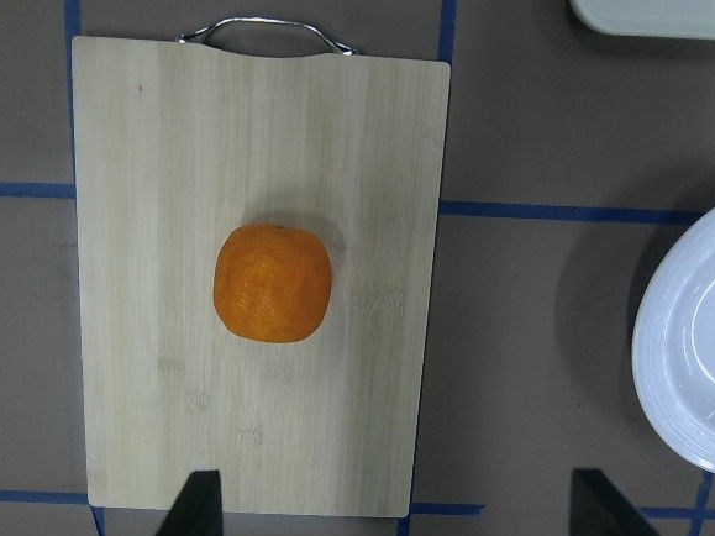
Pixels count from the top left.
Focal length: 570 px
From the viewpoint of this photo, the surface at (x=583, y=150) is 40.1 cm away.
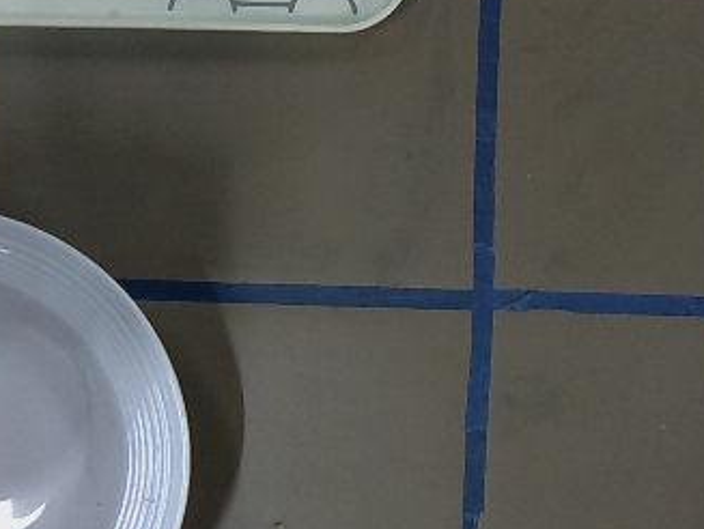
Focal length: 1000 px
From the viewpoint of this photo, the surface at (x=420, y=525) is 48.4 cm away.
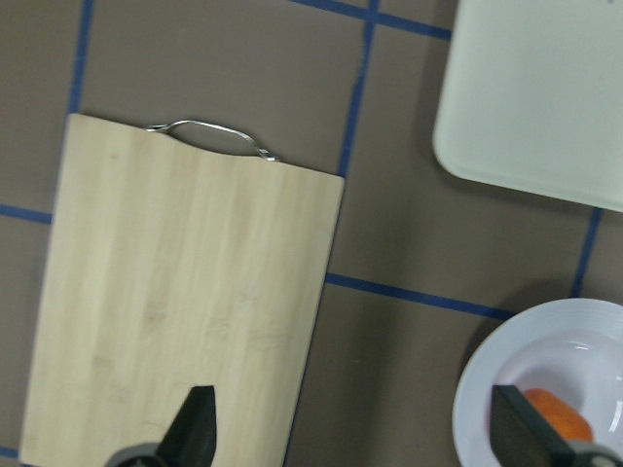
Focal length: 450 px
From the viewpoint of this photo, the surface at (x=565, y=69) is 40.7 cm away.
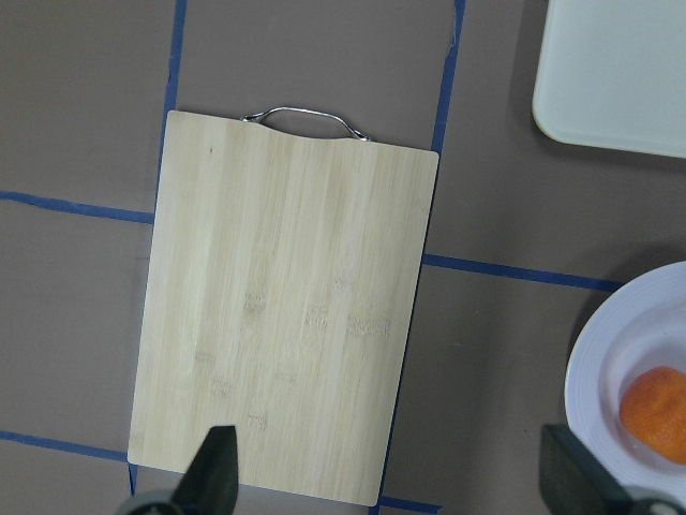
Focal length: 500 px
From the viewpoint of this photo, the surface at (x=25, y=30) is 44.8 cm away.
